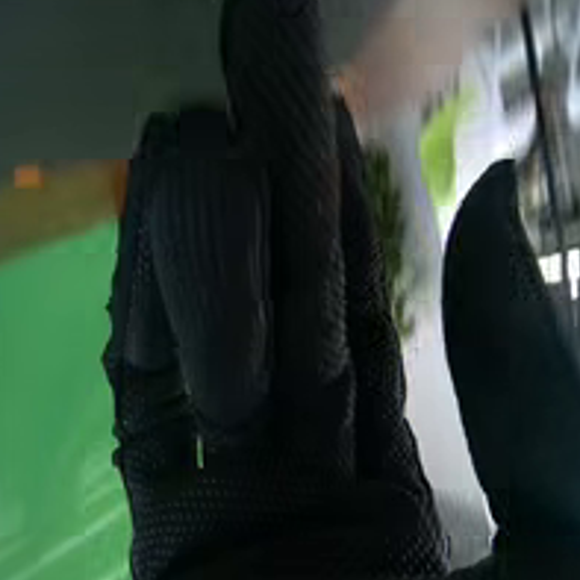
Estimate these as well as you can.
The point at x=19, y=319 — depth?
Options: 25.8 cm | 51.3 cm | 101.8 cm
101.8 cm
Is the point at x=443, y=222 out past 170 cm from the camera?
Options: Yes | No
Yes
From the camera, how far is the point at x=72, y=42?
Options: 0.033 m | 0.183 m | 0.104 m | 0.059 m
0.183 m
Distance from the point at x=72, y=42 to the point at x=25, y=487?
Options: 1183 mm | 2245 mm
1183 mm
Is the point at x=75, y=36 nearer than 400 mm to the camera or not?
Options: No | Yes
Yes
